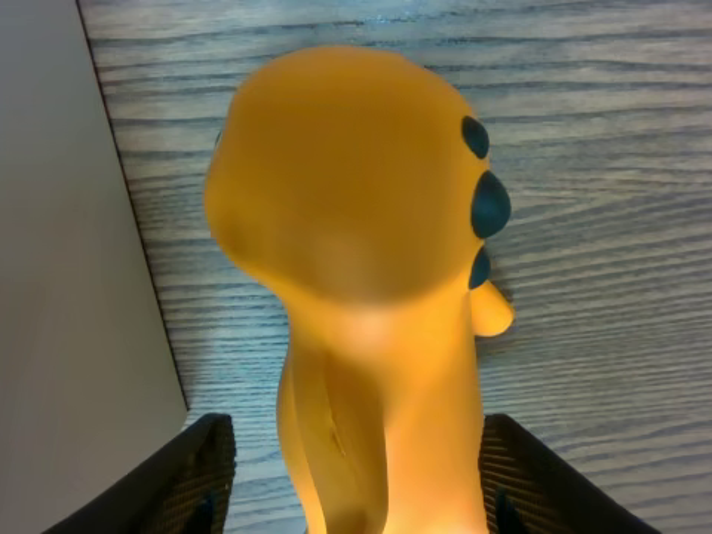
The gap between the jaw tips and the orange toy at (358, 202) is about 4.7cm.
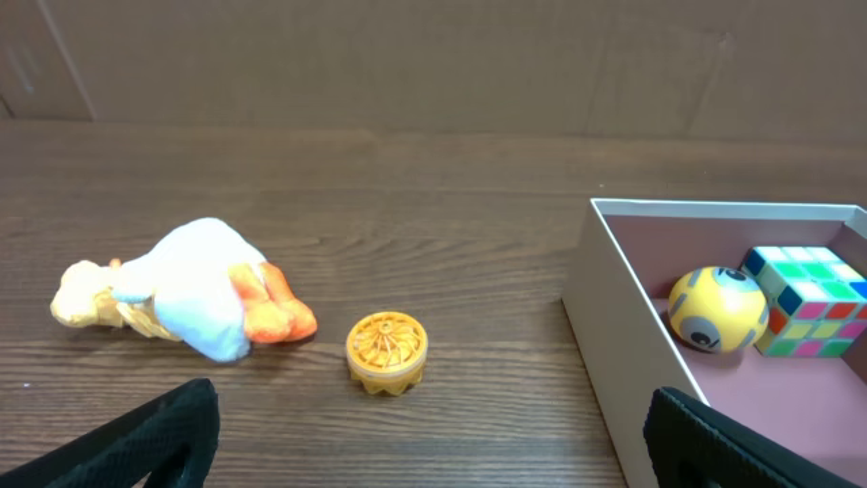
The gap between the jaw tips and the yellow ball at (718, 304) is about 25.6cm.
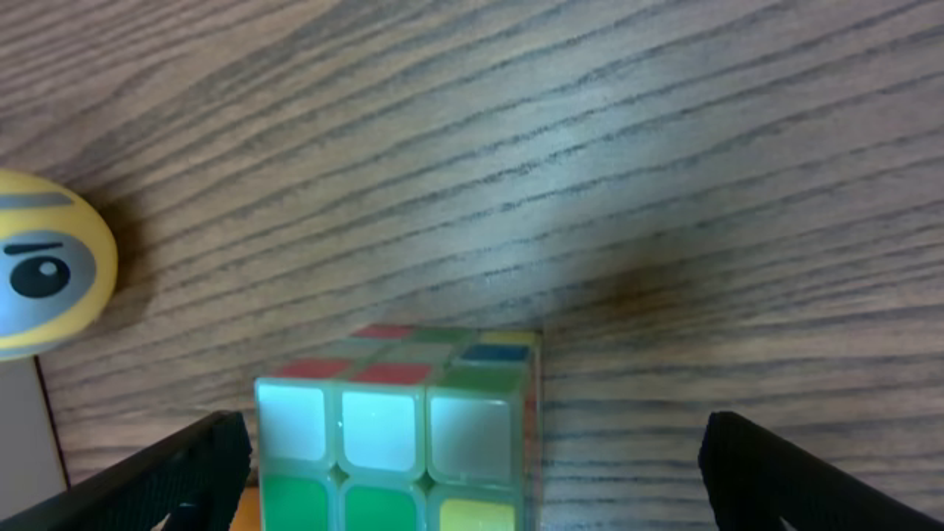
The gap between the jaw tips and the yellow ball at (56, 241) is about 13.2cm.
